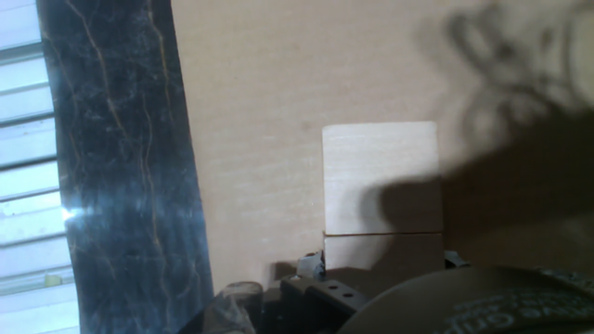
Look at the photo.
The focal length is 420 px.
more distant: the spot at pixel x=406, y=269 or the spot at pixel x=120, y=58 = The spot at pixel x=120, y=58
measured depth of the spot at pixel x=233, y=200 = 0.23 m
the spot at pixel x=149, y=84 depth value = 0.25 m
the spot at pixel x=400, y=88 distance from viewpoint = 0.23 m
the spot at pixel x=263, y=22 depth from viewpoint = 0.24 m
